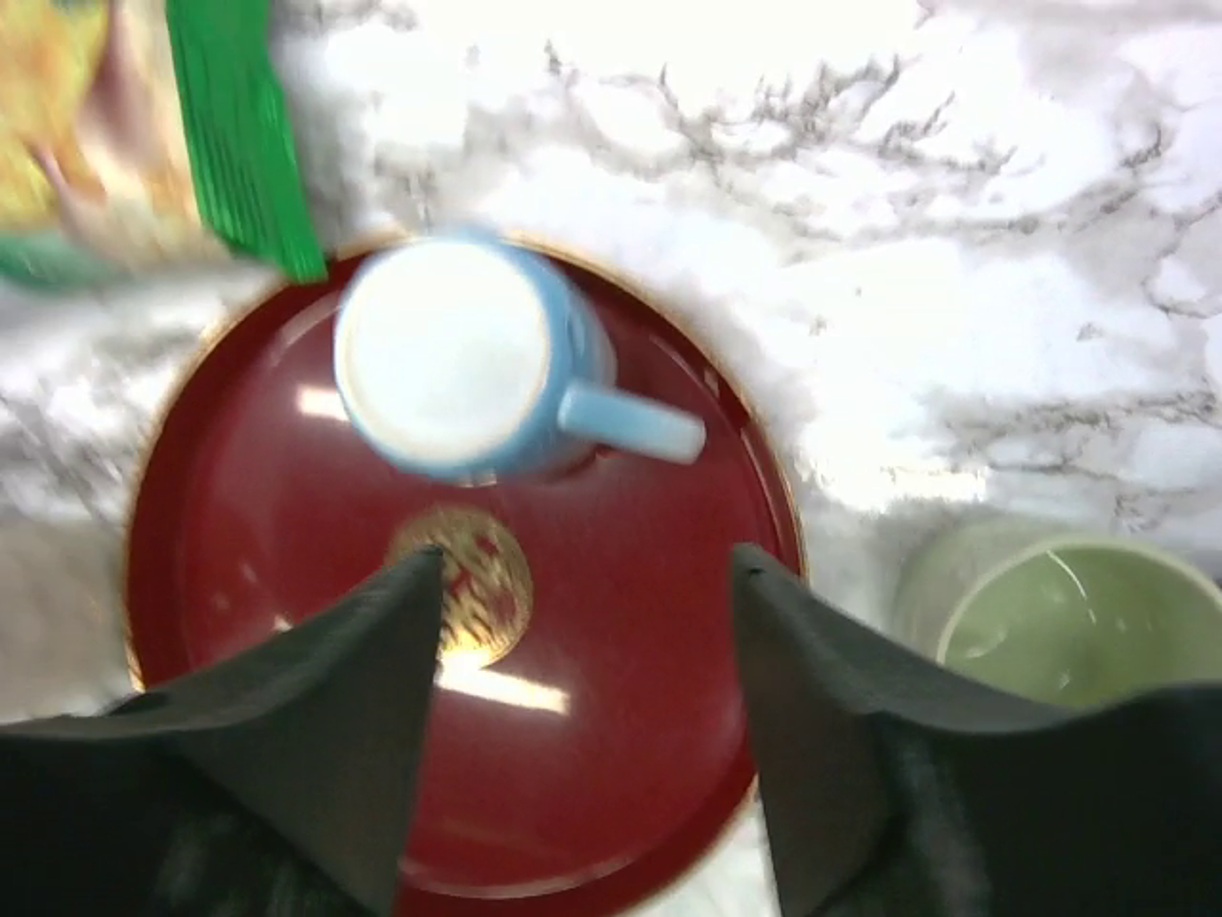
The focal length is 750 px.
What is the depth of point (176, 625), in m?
0.352
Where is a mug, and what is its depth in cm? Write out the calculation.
Location: (472, 362)
Edge pixels: (503, 241), (527, 471)
Span in pixels = √((527 − 503)² + (471 − 241)²) = 231 px
True span ≈ 7.5 cm
Depth = focal length × true span ÷ span in pixels = 750 × 7.5 ÷ 231 = 24.4 cm
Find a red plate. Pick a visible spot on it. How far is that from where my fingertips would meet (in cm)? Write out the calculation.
Where the fingertips would meet: pixel (585, 561), depth ≈ 14.9 cm
Red plate: pixel (587, 763), depth ≈ 32.4 cm
Ahead = object depth − fingertip depth = 32.4 − 14.9 = 17.5 cm
Right of the fingertips ≈ -0.7 cm
Down from the fingertips ≈ 11.1 cm
Total distance = √(ahead² + right² + down²) = √(17.5² + (-0.7)² + 11.1²) = 20.7 cm
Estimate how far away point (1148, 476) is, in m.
0.288
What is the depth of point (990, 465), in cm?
29.8
